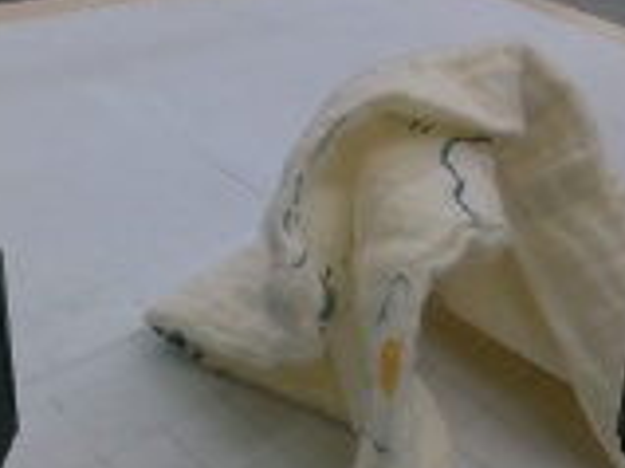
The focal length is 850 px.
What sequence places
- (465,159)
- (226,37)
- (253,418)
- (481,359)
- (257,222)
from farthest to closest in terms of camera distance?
(226,37) → (257,222) → (481,359) → (253,418) → (465,159)

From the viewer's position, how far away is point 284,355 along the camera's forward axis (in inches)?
8.67

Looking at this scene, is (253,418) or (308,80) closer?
(253,418)

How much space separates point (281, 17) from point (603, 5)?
2840 mm

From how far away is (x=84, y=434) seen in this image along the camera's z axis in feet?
0.68

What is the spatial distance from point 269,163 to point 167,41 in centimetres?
12.6

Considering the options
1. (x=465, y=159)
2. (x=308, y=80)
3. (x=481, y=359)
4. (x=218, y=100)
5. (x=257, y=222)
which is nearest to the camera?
(x=465, y=159)

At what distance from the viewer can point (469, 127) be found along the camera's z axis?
20.3 cm

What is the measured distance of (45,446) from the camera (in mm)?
201

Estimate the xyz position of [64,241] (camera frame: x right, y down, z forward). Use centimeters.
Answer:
(-8.2, 0.3, 27.4)

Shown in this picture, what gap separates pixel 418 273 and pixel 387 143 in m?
0.04

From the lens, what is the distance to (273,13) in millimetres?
495

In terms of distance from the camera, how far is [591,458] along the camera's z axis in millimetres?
233

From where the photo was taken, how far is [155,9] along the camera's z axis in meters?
0.47

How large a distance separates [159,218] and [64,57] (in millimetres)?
143

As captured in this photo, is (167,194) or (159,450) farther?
(167,194)

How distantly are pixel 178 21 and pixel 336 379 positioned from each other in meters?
0.29

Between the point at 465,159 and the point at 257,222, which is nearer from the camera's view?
the point at 465,159

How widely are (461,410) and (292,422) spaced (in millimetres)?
49

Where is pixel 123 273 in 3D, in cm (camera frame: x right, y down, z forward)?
(-6.0, 1.2, 26.4)

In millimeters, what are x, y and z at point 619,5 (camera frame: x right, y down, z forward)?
(1056, -792, 3090)

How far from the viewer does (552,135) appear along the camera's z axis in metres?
0.22

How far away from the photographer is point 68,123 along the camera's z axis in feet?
1.12
